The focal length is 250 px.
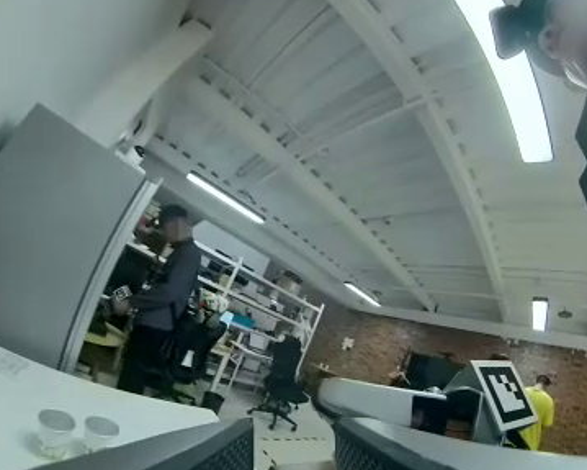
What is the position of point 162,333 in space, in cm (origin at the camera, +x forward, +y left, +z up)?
(132.6, 80.8, -56.6)

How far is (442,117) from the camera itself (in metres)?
1.568

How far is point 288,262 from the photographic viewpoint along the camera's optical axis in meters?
4.674

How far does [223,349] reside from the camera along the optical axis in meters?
2.557

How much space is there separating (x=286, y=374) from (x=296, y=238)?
94.71 inches

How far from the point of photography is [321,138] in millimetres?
2361

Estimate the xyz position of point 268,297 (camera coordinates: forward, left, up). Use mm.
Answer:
(4288, 445, -1096)

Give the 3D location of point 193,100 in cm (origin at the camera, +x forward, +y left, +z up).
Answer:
(227.1, 94.7, 132.2)

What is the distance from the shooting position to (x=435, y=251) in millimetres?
3069

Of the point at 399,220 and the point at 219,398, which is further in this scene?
the point at 399,220

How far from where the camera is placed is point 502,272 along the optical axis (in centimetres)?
266.7

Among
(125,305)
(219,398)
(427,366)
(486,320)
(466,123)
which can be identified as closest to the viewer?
(125,305)

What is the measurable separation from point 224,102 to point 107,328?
217.9 centimetres

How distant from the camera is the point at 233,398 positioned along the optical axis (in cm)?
292.9

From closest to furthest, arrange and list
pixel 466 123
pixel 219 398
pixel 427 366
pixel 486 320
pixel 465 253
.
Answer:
pixel 466 123 → pixel 219 398 → pixel 465 253 → pixel 427 366 → pixel 486 320

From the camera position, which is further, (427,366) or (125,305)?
(427,366)

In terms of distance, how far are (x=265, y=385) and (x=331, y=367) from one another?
229.3 centimetres

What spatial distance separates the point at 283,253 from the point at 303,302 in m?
1.002

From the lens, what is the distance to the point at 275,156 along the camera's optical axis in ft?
8.589

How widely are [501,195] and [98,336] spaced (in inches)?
127.27

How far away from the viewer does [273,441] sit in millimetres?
2095

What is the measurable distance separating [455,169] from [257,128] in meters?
1.843

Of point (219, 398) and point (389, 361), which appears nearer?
point (219, 398)
